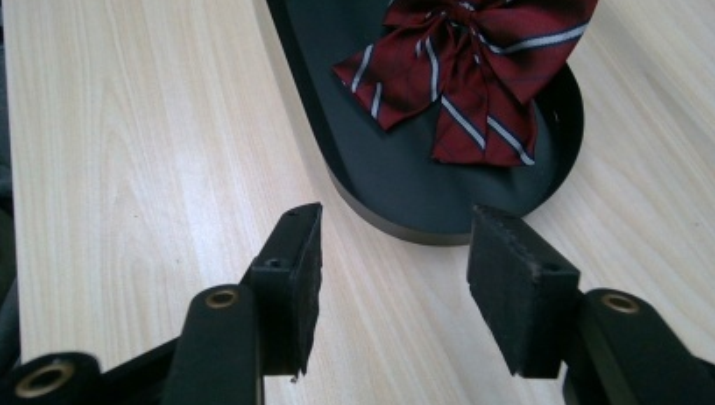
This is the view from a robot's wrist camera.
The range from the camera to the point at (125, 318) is 220 mm.
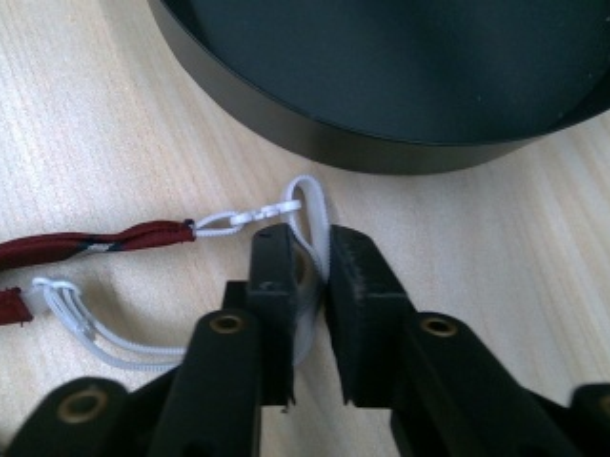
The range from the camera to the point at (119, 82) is 112 mm.
